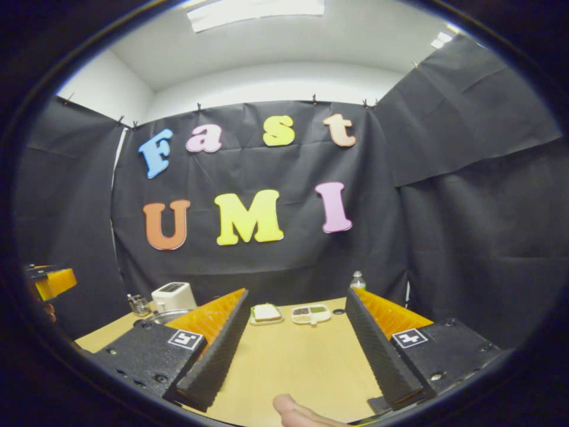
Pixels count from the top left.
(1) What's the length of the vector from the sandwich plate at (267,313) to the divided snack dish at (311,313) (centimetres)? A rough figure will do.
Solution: Roughly 19 centimetres.
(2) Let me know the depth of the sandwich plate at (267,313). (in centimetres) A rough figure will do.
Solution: Roughly 70 centimetres.
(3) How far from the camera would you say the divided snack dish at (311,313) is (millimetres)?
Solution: Roughly 697 millimetres.
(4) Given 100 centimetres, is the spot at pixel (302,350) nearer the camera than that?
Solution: Yep.
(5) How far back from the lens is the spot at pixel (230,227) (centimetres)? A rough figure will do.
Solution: Roughly 102 centimetres.
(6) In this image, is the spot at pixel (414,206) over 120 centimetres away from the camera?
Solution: Nope.
